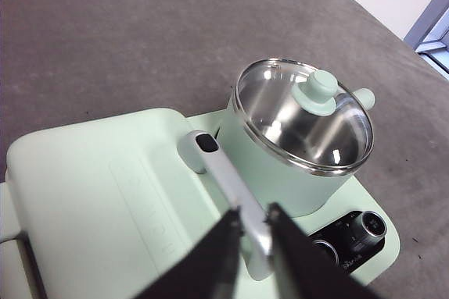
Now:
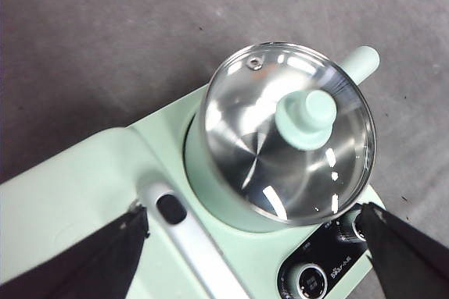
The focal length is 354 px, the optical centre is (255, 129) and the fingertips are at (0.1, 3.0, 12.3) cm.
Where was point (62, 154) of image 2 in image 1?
[123, 115]
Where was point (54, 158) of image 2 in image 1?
[116, 117]
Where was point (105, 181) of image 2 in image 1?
[154, 136]
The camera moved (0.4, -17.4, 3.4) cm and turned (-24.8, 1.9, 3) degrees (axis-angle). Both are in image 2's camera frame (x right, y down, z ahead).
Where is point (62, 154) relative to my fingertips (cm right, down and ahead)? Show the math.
Same point in image 1: (123, 115)
Lens distortion: small
With the camera's turn undone = (123, 115) rotated by (24.8, -1.9, -3) degrees = (88, -44)
Shift in y = -44 - 154 = -198 px
Pixels from centre = -44 - 129 = -173 px
Depth = (focal length * move down - pixels from centre * move ahead) / shift = (354 * (-17.4) - (-173) * 3.4) / (-198) = (-6159.6 - (-588.2)) / (-198) = -5571.4 / (-198) = 28.1 cm
Right of the camera = (x - centre x) * depth / focal length = (62 - 255) * 28.1 / 354 = -15.3 cm
Down from the camera = (y - centre y) * depth / focal length = (154 - 129) * 28.1 / 354 = 2.0 cm
Offset = (right, down, depth) - fingertips = (-15.3, 2.0, 28.1) - (0.1, 3.0, 12.3) = (-15.4, -1.0, 15.8) cm
Between the fingers? no
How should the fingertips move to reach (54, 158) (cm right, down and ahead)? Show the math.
Same point in image 1: (116, 117)
Lens distortion: small
With the camera's turn undone = (116, 117) rotated by (24.8, -1.9, -3) degrees = (80, -42)
Shift in y = -42 - 158 = -200 px
Pixels from centre = -42 - 129 = -171 px
Depth = (focal length * move down - pixels from centre * move ahead) / shift = (354 * (-17.4) - (-171) * 3.4) / (-200) = (-6159.6 - (-581.4)) / (-200) = -5578.2 / (-200) = 27.9 cm
Right of the camera = (x - centre x) * depth / focal length = (54 - 255) * 27.9 / 354 = -15.8 cm
Down from the camera = (y - centre y) * depth / focal length = (158 - 129) * 27.9 / 354 = 2.3 cm
Offset = (right, down, depth) - fingertips = (-15.8, 2.3, 27.9) - (0.1, 3.0, 12.3) = (-15.9, -0.7, 15.6) cm
Between the fingers? no
